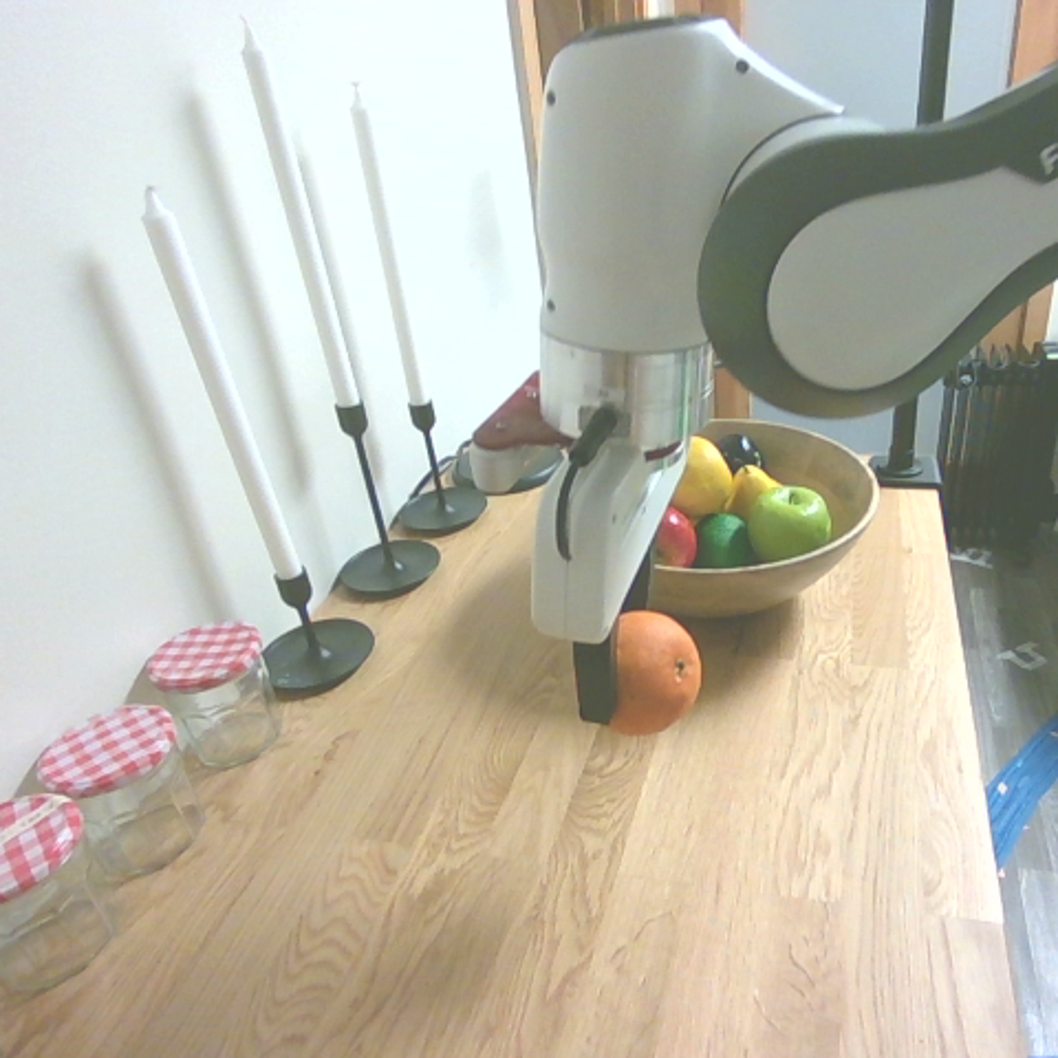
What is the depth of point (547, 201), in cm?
38.2
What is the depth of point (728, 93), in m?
0.357
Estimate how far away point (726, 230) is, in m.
0.302
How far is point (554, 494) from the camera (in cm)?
38.4
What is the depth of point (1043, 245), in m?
0.289
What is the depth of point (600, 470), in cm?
39.4
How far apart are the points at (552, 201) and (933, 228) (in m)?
0.172
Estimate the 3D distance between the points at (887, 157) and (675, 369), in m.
0.146
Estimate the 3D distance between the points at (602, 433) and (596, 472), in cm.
1.8
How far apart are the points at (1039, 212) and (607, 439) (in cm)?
20.3
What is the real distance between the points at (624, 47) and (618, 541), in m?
0.203
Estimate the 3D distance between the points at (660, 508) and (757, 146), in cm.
20.0
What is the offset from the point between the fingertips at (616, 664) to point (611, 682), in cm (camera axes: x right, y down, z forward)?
-0.1, 0.3, -4.8
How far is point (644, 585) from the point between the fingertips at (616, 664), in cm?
5.2
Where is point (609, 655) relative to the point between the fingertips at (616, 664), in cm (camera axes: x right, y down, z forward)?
-0.1, -1.5, -6.2
